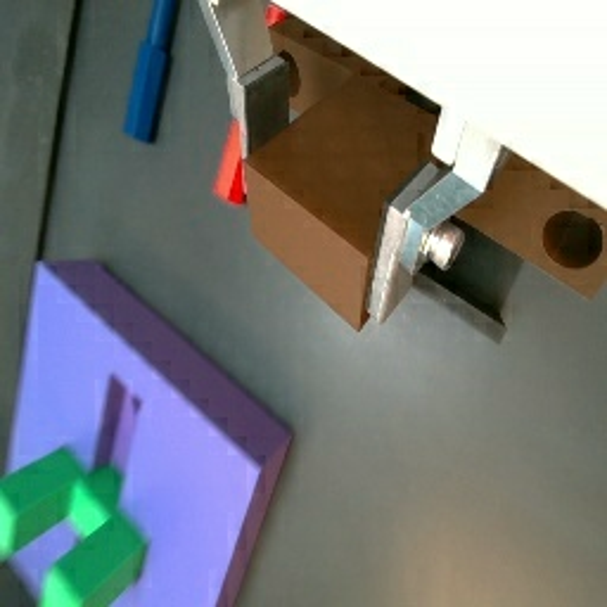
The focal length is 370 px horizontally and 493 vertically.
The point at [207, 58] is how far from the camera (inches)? 11.2 inches or so.
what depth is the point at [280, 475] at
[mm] Around 290 millimeters.
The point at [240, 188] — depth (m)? 0.267 meters or so.
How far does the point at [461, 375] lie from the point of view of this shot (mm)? I'd say 230 millimeters.
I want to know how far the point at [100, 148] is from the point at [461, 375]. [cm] I'd say 33.4 centimeters.
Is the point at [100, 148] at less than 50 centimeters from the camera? yes
